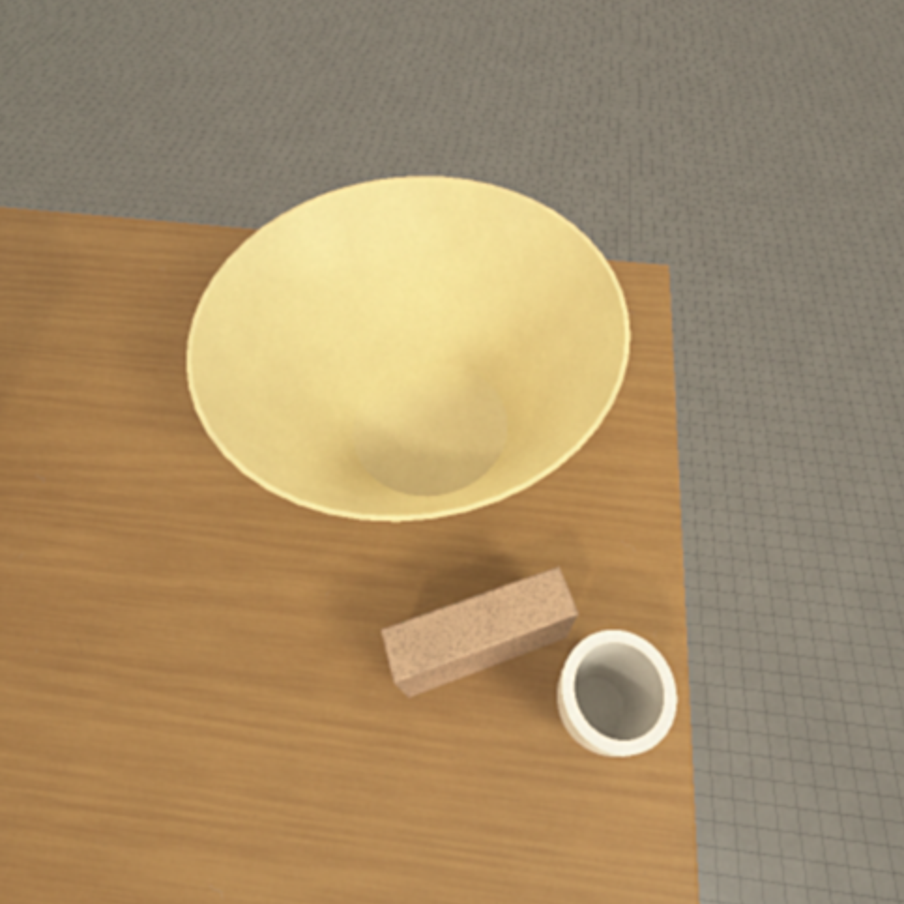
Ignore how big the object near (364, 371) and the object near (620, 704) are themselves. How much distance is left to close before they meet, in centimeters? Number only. 7.0
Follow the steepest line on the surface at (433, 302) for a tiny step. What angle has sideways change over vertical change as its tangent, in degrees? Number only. 28
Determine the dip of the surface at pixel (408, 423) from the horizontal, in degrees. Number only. 0
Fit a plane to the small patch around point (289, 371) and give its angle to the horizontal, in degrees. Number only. 62
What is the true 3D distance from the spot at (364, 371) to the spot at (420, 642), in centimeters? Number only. 18.4
